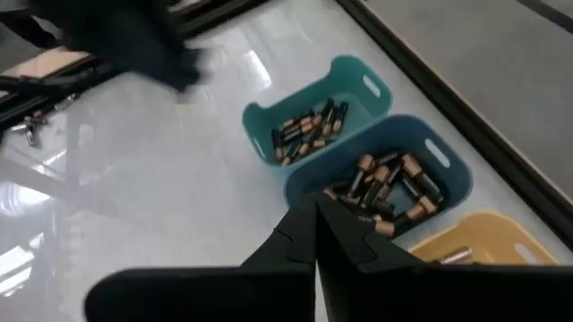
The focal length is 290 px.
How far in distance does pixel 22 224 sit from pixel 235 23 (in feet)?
1.486

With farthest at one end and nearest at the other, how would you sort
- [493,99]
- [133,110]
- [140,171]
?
[493,99], [133,110], [140,171]

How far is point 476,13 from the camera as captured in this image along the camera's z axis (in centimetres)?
147.2

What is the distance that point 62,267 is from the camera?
1.190 feet

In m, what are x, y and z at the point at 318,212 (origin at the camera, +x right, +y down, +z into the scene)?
(0.010, 0.016, 0.087)

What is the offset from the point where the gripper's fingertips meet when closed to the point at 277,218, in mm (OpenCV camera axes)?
(-20, 49, 220)

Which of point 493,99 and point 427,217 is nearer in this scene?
point 427,217

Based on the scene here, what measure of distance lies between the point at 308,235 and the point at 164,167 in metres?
0.372

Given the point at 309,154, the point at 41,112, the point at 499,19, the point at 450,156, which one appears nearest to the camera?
the point at 450,156

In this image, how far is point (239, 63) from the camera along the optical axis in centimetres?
46.4

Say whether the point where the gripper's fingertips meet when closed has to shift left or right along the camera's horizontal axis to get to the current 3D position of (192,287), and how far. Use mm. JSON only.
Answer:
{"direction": "left", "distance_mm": 21}

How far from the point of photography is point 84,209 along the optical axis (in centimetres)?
39.8

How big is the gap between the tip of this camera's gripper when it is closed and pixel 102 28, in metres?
0.167

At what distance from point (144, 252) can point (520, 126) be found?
1.379 m

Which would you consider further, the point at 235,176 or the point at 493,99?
the point at 493,99

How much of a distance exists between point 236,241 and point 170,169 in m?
0.146

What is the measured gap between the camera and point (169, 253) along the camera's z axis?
1.111 feet

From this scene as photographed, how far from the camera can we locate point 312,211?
0.087 m

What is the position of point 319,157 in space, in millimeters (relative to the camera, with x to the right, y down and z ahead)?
(33, -1, 288)

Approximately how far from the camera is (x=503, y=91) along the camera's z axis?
1228 millimetres

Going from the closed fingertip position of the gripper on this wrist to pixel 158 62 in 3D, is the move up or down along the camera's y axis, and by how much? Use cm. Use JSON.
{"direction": "up", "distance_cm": 8.1}

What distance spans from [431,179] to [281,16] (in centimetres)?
36.9

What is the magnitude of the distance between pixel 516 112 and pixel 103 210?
1444 mm

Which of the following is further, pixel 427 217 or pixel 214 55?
pixel 214 55

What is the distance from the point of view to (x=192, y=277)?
34 millimetres

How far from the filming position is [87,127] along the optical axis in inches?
18.78

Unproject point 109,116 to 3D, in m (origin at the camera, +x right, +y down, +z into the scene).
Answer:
(-0.292, -0.070, 0.476)
